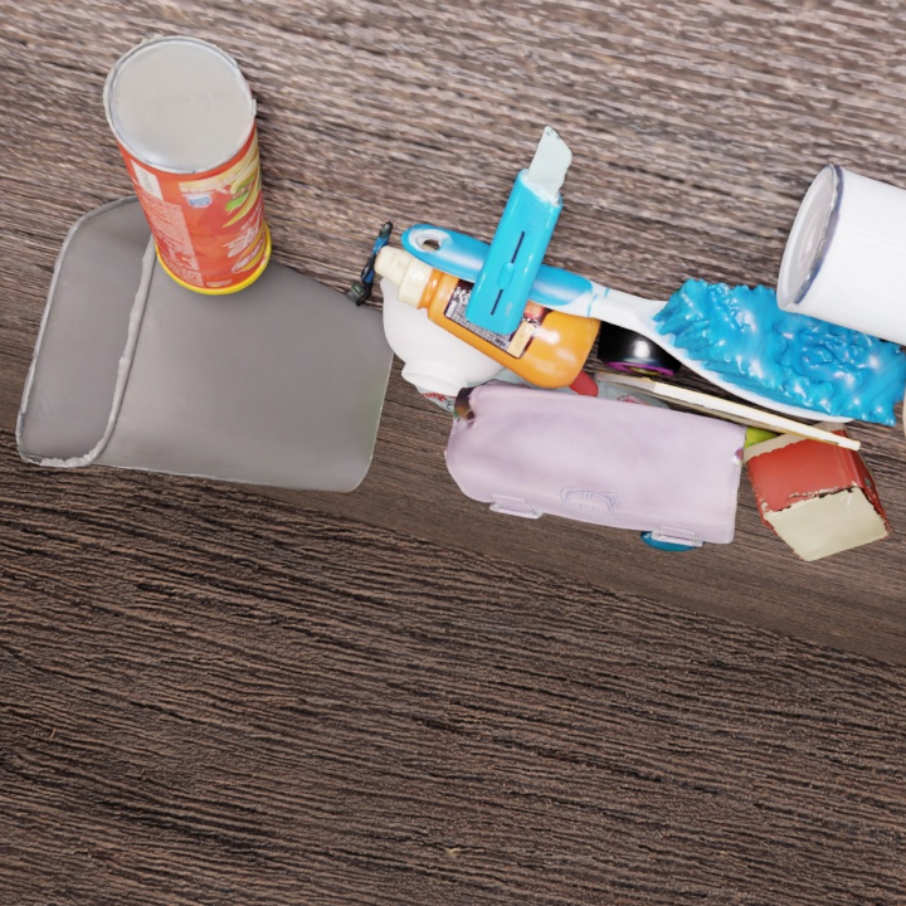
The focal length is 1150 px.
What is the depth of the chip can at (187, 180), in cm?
64.8
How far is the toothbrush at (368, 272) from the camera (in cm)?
80.9
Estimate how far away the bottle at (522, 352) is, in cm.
75.5
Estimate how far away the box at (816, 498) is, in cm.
94.9
